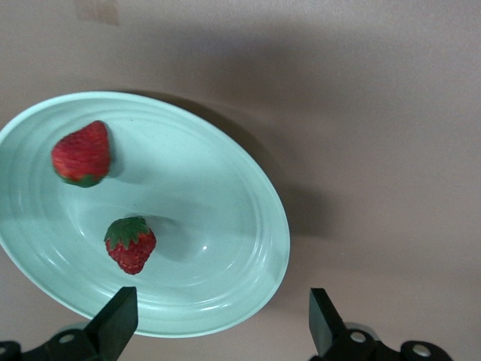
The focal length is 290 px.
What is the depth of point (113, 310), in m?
0.125
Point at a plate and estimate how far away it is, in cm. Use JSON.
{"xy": [209, 203], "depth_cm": 20.0}
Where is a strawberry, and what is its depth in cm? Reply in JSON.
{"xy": [80, 154], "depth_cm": 16.8}
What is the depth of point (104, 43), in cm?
15.8
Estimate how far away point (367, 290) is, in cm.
23.4
